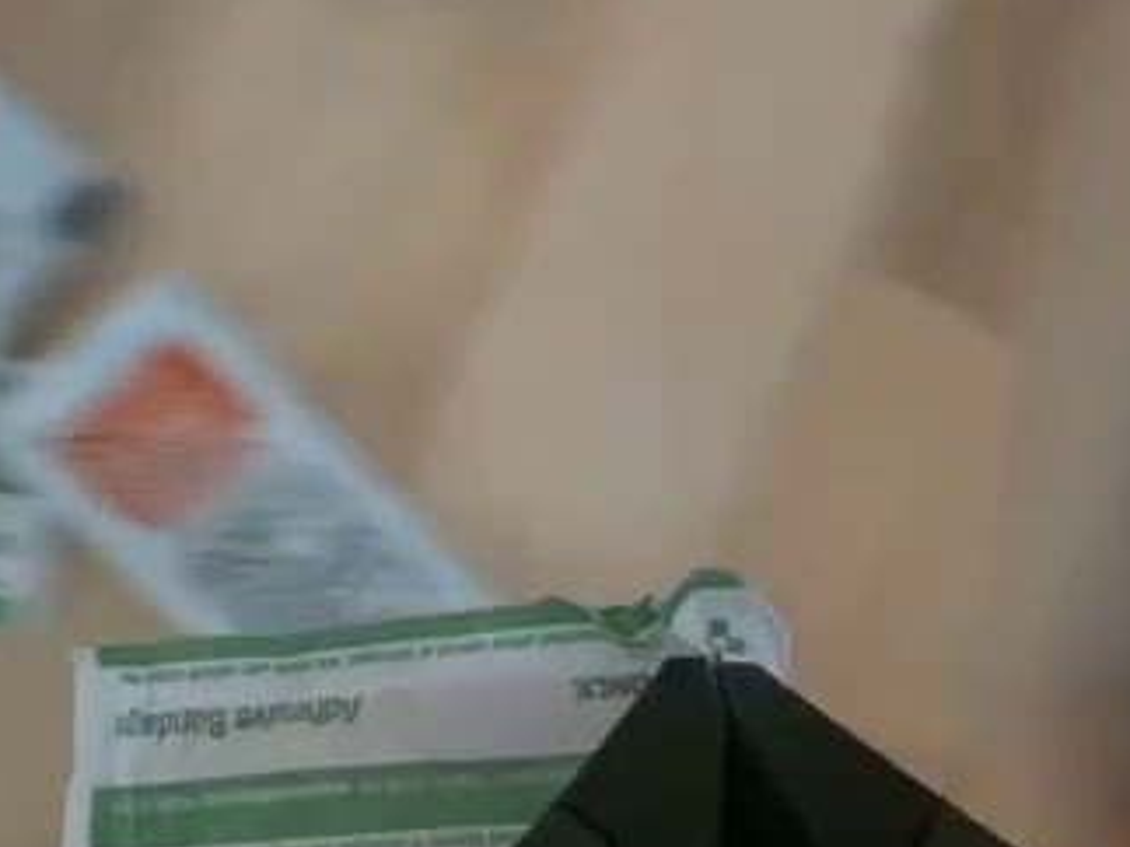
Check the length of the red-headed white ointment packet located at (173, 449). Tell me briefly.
2.0 in end to end.
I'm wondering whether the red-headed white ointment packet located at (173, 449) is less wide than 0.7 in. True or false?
false
